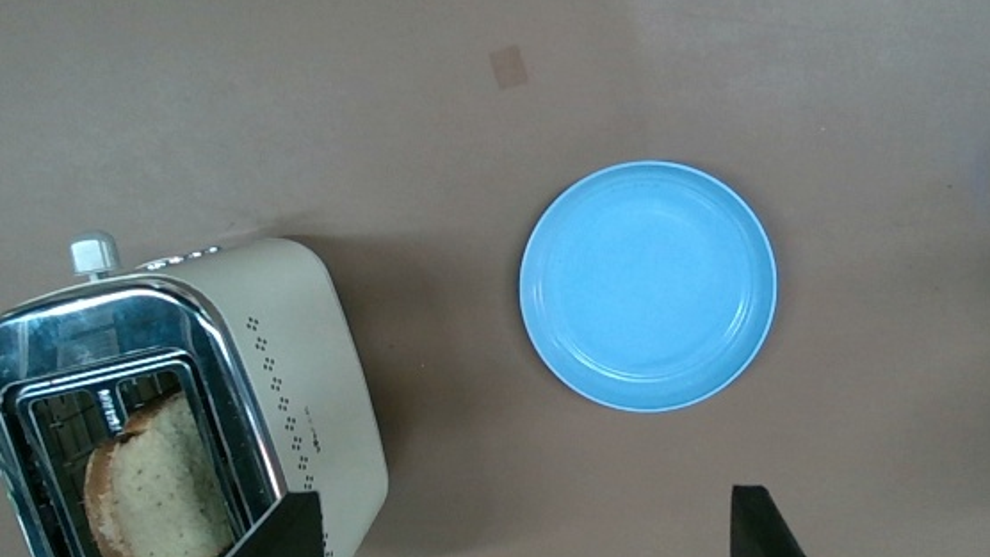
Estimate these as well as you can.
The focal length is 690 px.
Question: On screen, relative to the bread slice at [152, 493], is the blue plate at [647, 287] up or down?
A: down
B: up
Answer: B

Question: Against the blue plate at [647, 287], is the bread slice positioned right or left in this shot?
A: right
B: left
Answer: B

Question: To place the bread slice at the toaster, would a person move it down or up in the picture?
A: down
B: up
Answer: B

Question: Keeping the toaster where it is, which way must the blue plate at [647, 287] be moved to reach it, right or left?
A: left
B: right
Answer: A

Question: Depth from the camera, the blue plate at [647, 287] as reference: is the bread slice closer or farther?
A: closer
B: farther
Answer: A

